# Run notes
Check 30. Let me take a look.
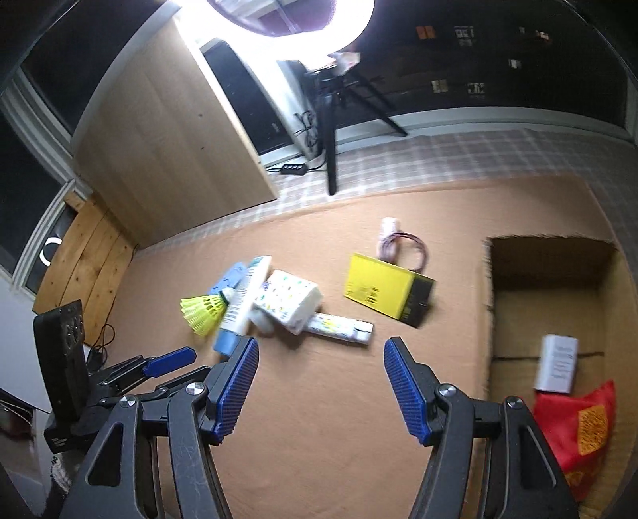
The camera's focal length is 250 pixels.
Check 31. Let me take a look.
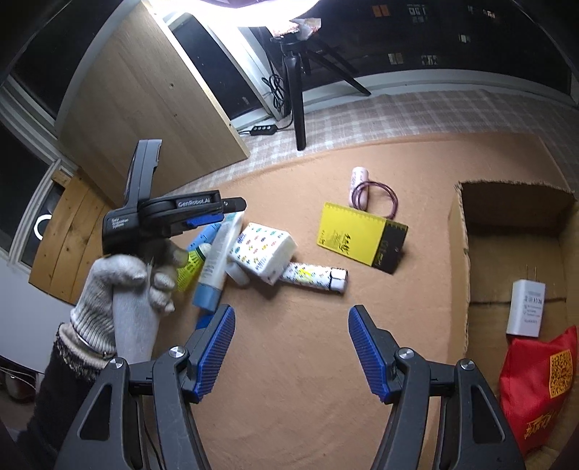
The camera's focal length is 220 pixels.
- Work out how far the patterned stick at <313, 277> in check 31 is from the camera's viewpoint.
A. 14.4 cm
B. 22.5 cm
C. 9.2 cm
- B
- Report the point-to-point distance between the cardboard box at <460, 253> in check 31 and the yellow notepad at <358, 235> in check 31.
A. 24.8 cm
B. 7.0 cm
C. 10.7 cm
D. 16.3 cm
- C
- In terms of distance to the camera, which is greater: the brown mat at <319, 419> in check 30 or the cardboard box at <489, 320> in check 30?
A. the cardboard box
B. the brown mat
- B
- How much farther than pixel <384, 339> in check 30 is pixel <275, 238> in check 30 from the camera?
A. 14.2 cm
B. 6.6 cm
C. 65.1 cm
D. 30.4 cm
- A
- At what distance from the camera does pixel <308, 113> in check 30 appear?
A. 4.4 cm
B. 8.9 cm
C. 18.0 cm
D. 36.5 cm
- D
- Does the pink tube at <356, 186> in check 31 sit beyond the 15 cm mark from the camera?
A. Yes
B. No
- A
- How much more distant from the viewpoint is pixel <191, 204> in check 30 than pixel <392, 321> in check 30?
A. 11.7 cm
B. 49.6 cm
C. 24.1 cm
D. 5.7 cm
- C
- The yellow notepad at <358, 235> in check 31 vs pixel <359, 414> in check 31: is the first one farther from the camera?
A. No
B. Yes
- B
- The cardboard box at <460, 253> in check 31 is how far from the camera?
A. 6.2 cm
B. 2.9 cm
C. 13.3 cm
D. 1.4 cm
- C
